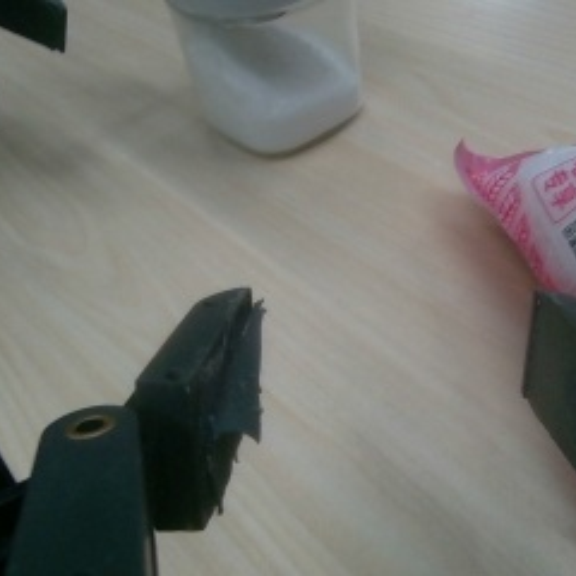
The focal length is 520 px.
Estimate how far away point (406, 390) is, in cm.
17.0
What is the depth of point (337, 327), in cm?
18.9
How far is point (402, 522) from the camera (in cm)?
14.5
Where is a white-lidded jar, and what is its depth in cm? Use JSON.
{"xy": [270, 49], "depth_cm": 21.9}
